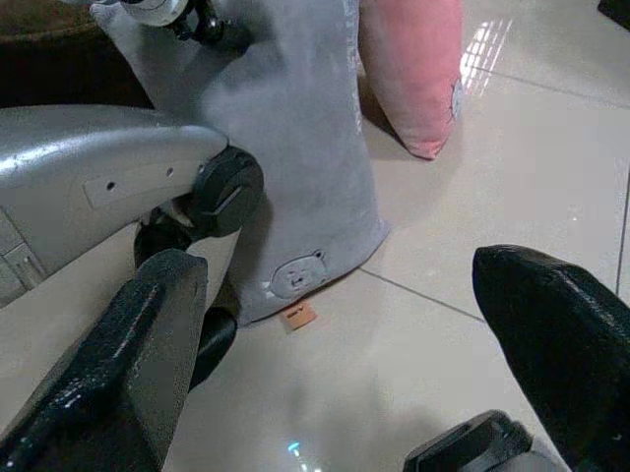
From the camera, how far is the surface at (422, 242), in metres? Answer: 0.638 m
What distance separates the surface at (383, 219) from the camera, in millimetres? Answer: 644 mm
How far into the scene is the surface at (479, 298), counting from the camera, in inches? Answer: 4.0 in
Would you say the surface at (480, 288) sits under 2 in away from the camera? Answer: no
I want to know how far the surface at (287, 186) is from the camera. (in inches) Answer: 17.2 in
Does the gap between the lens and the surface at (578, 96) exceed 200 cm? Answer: no
